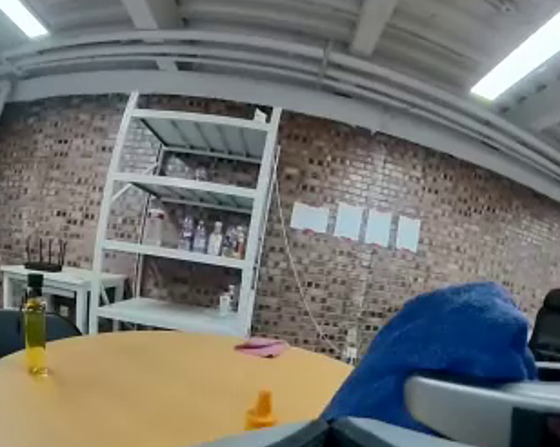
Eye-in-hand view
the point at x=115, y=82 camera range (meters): 2.5
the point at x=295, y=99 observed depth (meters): 2.5
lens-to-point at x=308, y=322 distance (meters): 2.2
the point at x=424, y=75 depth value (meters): 2.3
